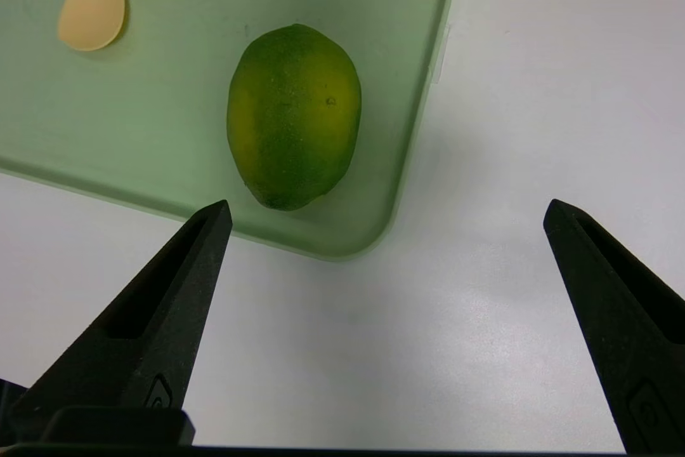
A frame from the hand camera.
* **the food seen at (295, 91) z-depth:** 16.8 centimeters
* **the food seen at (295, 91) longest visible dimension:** 8.1 centimeters
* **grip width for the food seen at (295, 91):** 5.8 centimeters
